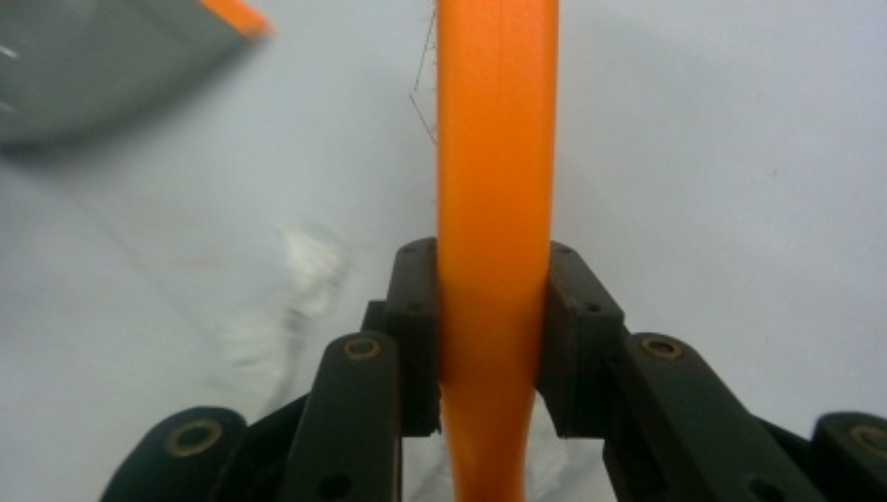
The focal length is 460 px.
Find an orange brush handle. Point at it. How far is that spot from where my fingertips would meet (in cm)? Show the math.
Where the fingertips would meet: pixel (478, 277), depth: about 11.2 cm
Orange brush handle: pixel (496, 34), depth: about 7.8 cm
Forward = object depth - fingertip depth = 7.8 - 11.2 = -3.4 cm
Right of the fingertips: about 0.0 cm
Down from the fingertips: about -4.4 cm
Total distance = sqrt(forward^2 + right^2 + down^2) = sqrt((-3.4)^2 + 0.0^2 + (-4.4)^2) = 5.6 cm
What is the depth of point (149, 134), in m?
0.242
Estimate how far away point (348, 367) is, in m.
0.067
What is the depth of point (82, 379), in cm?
20.8
